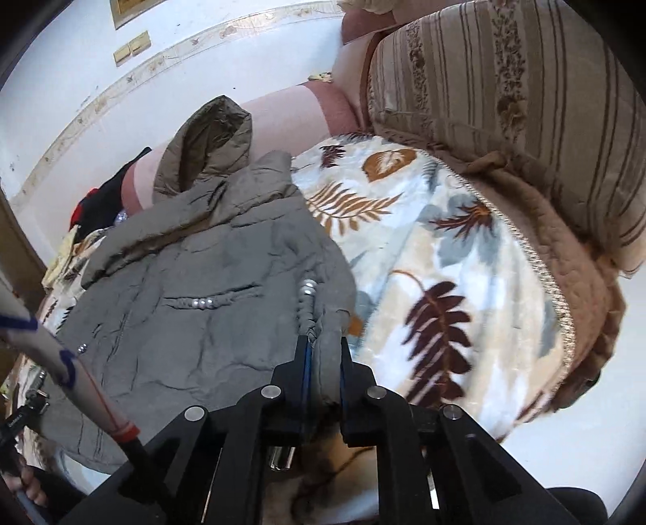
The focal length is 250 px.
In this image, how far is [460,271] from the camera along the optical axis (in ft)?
0.658

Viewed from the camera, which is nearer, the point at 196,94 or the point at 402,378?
the point at 402,378

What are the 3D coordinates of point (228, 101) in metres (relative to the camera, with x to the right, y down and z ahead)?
(-0.216, -0.418, 0.448)

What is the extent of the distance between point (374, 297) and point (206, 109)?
0.576m

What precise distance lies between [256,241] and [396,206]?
18.8 centimetres

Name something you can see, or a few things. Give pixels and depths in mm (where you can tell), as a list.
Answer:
- striped cushion (525, 100)
- blanket (444, 250): 225 mm

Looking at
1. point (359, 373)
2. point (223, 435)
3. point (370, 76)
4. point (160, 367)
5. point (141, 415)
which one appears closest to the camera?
point (223, 435)

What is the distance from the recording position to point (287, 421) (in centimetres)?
6.9

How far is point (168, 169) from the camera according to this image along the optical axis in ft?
1.570

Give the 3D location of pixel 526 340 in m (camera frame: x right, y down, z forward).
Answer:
(0.161, 0.048, 0.139)

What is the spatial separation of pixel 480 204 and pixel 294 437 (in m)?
0.324

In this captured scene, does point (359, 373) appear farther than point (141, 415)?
No

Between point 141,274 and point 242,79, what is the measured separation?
32.82 inches

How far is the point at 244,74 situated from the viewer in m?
0.669

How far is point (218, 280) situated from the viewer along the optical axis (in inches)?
9.64

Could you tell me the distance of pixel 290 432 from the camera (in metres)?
0.065

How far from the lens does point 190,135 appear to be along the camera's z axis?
0.470 m

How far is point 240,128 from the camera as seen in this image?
1.516ft
